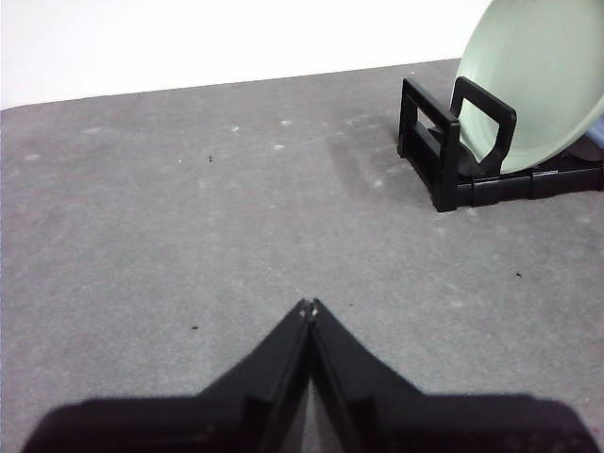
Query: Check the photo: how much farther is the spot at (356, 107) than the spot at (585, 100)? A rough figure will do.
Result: 25 cm
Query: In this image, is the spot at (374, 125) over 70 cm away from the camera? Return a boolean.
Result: false
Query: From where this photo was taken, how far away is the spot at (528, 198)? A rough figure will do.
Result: 37 cm
